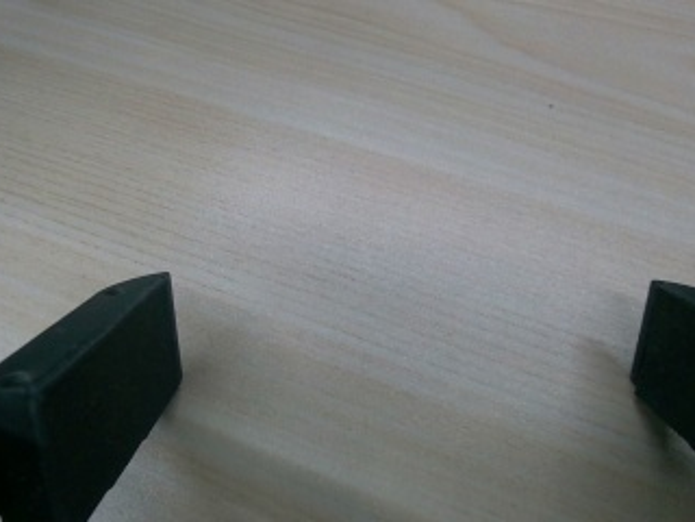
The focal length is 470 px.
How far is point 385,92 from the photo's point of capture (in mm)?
199

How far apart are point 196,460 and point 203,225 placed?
0.255 feet

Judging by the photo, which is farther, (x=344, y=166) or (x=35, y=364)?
(x=344, y=166)

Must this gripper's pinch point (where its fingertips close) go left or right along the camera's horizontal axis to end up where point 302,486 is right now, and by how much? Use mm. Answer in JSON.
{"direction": "left", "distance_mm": 24}

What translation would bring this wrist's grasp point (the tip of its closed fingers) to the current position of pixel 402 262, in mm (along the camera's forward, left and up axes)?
(48, -7, 6)

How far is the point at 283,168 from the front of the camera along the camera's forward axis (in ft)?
0.59

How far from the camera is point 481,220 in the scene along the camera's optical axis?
0.17m

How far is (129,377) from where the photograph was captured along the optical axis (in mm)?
81

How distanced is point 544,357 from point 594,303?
2.7 cm

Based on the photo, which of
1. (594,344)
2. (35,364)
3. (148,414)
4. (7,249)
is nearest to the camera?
(35,364)

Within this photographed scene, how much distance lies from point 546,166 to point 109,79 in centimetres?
18.5

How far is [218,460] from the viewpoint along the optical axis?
0.13 meters

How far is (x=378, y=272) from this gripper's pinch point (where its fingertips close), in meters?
0.05

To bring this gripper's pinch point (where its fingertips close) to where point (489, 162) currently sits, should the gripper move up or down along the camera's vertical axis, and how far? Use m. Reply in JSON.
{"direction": "up", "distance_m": 0.044}

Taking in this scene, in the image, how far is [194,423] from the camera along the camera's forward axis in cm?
13.6

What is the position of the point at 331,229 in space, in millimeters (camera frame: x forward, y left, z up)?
(167, 6, 11)

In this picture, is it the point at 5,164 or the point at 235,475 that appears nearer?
the point at 235,475

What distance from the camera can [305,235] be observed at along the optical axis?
166 millimetres

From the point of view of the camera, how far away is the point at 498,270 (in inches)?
6.21

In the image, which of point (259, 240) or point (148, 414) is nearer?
point (148, 414)

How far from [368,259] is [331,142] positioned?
5.4cm

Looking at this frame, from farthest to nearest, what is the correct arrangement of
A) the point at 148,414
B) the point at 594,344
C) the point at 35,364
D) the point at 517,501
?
the point at 594,344, the point at 517,501, the point at 148,414, the point at 35,364

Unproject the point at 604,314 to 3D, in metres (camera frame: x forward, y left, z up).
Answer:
(0.150, -0.083, -0.017)

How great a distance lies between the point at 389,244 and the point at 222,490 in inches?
3.55

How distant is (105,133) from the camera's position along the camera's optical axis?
19.0cm

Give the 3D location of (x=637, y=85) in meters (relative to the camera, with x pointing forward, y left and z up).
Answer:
(0.199, -0.125, 0.076)
